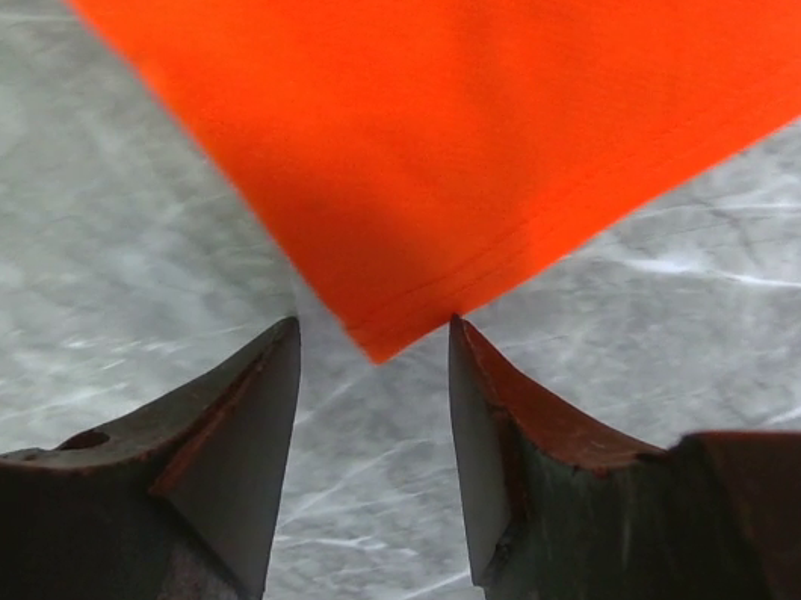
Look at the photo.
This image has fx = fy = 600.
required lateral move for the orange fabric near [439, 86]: right
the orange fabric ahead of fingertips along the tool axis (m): 0.020
